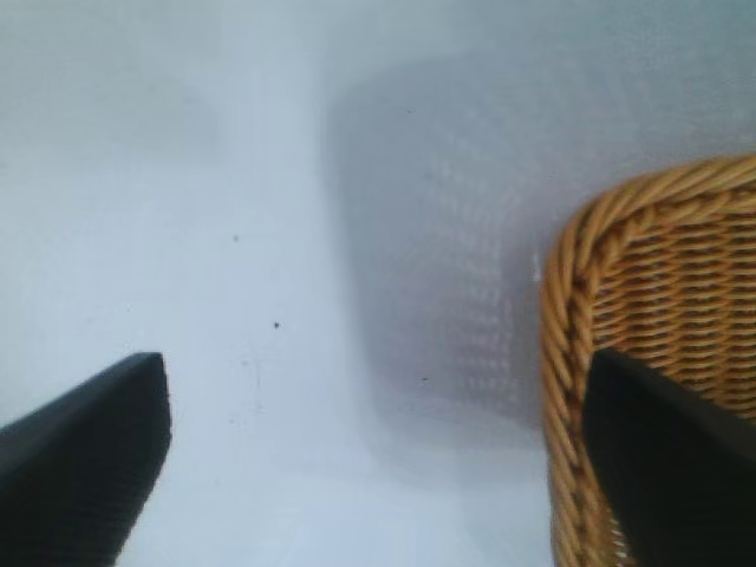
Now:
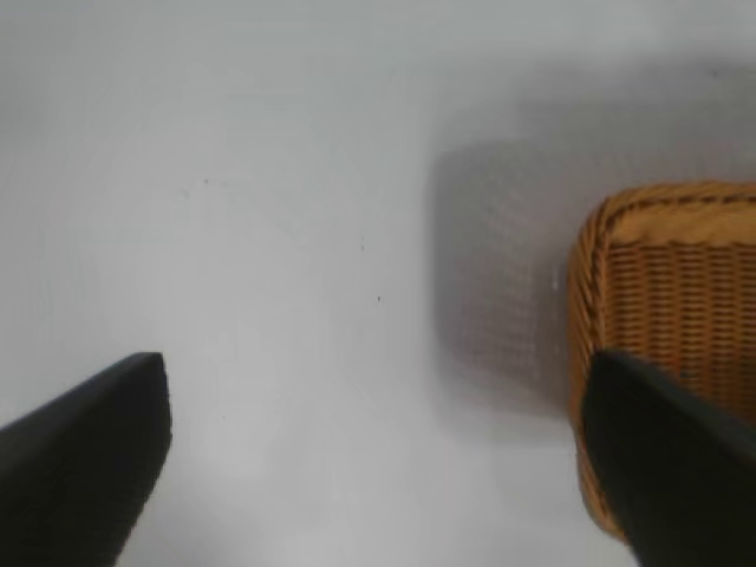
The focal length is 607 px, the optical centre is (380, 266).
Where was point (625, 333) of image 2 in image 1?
[644, 346]
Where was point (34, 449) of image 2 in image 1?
on the gripper
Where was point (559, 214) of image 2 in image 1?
[541, 173]
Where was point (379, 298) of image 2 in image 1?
[275, 318]
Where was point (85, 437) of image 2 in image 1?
on the gripper
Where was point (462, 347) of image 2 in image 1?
[404, 372]
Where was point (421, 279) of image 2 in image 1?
[333, 287]
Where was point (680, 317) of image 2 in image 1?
[729, 314]
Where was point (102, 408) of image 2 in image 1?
on the gripper
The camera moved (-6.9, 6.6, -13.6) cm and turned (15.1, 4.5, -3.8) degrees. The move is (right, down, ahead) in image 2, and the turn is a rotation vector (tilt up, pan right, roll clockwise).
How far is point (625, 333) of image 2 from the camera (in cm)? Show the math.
In image 1: (644, 346)
Lens distortion: small
Corrected for the turn = (644, 346) rotated by (-15.1, -4.5, 3.8) degrees = (595, 531)
Parallax in y = 531 - 333 = 198 px
Pixels from centre = 531 - 266 = 265 px
Depth = (focal length * move down - pixels from centre * move ahead) / parallax = (607 * 6.6 - 265 * (-13.6)) / 198 = (4006.2 - (-3604)) / 198 = 7610.2 / 198 = 38.4 cm
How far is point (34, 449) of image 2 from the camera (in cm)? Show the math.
In image 1: it moves with the camera, so can't triangulate
Estimated depth ≈ 8.1 cm
